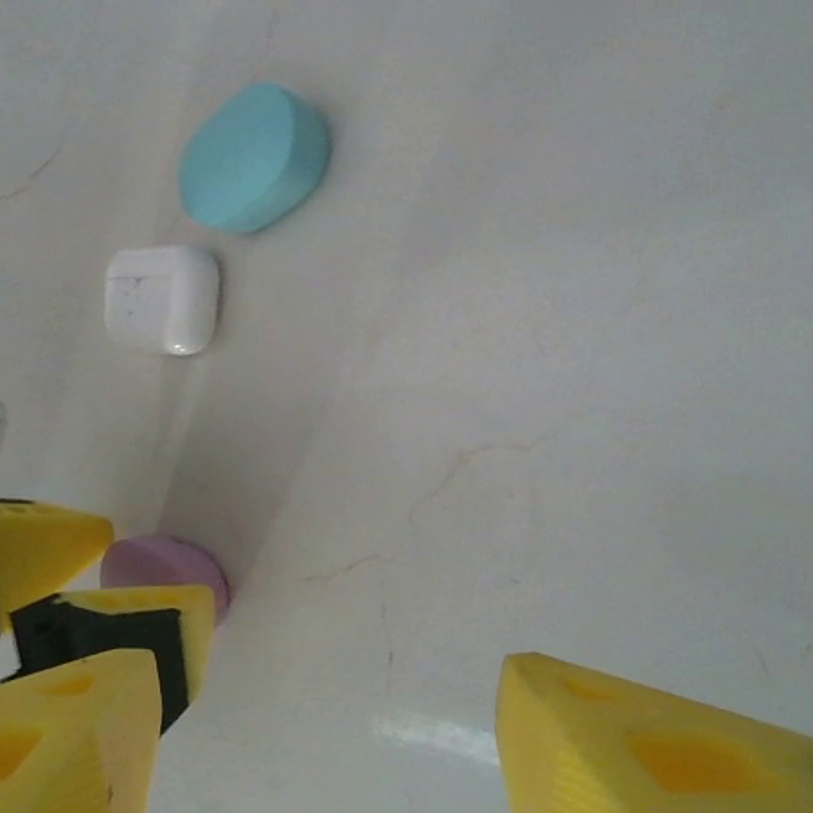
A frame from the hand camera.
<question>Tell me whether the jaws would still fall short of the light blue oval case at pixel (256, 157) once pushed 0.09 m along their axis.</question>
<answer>Yes</answer>
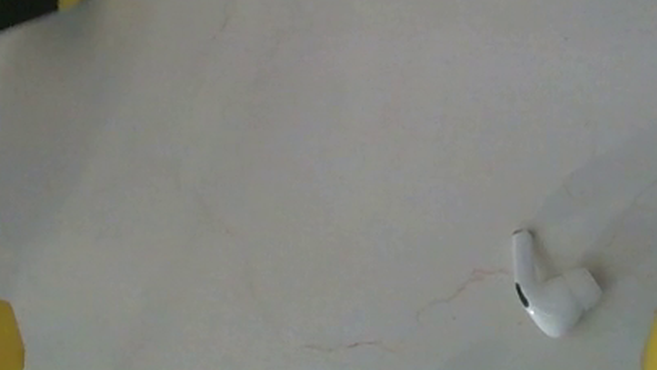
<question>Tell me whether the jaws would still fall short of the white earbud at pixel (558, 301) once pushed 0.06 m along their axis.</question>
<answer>Yes</answer>
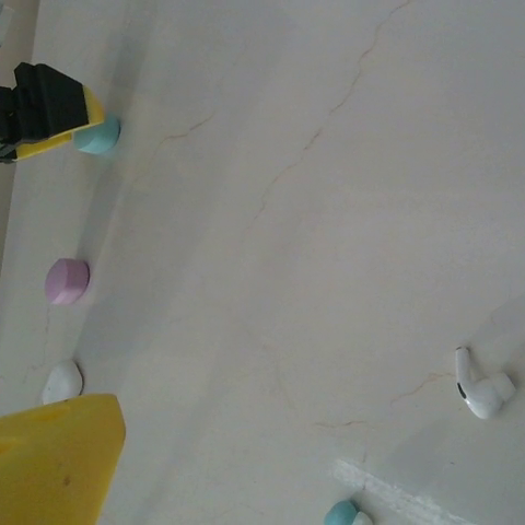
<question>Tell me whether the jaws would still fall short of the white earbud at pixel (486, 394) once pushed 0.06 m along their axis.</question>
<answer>Yes</answer>
